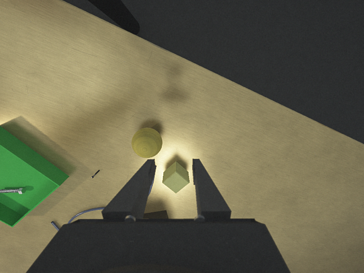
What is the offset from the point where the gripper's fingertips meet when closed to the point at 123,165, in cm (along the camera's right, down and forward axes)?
(-11.9, 3.7, 20.2)

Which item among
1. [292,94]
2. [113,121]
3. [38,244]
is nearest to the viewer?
[113,121]

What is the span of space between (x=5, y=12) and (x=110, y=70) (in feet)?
0.535

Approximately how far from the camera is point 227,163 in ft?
1.167

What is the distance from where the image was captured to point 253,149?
345 mm

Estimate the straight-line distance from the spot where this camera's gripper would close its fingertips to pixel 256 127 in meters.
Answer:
0.245

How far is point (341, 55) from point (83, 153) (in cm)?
169.6

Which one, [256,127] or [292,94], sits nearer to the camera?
[256,127]

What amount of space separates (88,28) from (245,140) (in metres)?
0.344

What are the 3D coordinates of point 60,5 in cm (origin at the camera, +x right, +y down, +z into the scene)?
(-18.3, -19.6, 23.9)

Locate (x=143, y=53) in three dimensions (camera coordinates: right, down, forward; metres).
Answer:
(-0.065, -0.140, 0.267)

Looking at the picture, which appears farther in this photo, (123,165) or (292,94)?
(292,94)

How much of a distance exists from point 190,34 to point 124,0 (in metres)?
0.450

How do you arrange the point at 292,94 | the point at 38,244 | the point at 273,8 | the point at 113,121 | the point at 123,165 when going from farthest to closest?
the point at 292,94 → the point at 273,8 → the point at 38,244 → the point at 123,165 → the point at 113,121

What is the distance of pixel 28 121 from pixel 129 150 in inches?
7.58

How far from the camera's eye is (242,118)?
318 mm

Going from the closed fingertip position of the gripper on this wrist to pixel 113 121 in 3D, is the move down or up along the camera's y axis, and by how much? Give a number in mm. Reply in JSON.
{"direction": "up", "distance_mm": 55}

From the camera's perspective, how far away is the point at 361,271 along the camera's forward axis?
54.3cm

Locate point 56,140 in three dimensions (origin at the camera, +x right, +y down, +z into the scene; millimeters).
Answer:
(-253, 8, 320)

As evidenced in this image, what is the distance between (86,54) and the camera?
264 mm

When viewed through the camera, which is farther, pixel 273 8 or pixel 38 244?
pixel 273 8

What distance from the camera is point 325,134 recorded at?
0.338 m

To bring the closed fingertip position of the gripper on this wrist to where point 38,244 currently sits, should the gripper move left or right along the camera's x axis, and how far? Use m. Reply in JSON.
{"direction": "left", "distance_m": 0.384}

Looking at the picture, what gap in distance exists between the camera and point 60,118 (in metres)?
0.304

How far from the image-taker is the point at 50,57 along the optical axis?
26.4 centimetres

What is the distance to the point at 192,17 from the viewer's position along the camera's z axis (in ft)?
3.355

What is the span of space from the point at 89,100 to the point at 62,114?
6.2 centimetres
